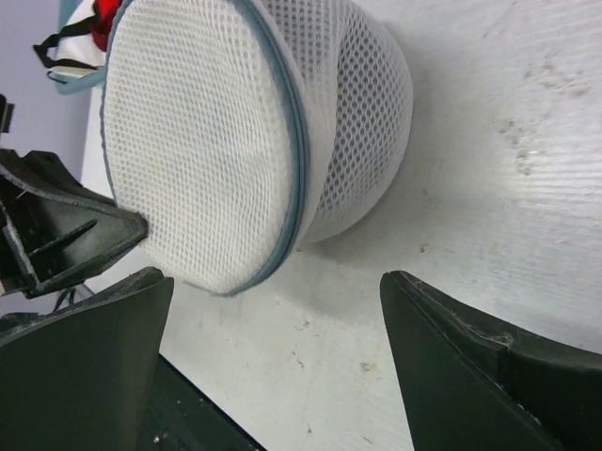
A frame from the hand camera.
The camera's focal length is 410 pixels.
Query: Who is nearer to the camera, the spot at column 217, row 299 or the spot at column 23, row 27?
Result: the spot at column 217, row 299
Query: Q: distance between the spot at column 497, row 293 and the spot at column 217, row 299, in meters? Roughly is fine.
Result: 0.25 m
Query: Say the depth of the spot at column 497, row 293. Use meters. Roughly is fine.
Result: 0.20 m
